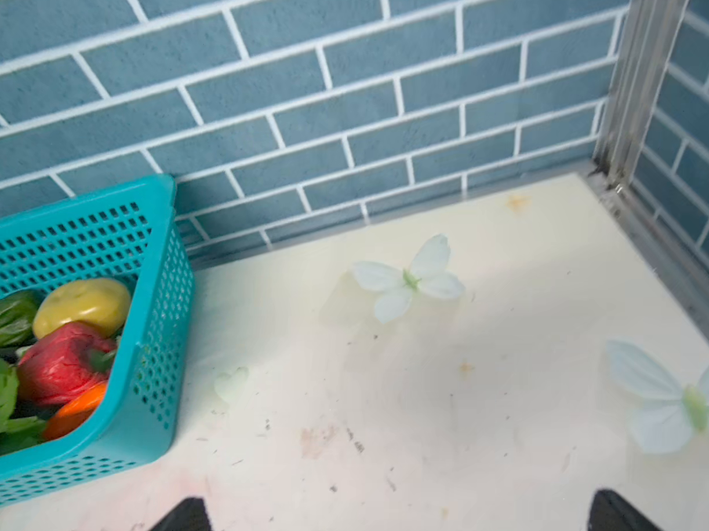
Question: From where this photo was taken, how far away is pixel column 468, row 173?
Answer: 466 mm

Question: Work out which of pixel column 145, row 399 and pixel column 50, row 357 is closer to the camera.
Answer: pixel column 145, row 399

Question: Need the closer of pixel column 349, row 383 and pixel column 28, row 147 to the camera.
Answer: pixel column 349, row 383

Question: what depth is pixel column 353, row 65 at
Answer: 374 mm

Question: Determine whether pixel column 93, row 62 is located at a distance greater than 200 mm from the camera. Write 1 for yes and 0 for no.
Answer: 1

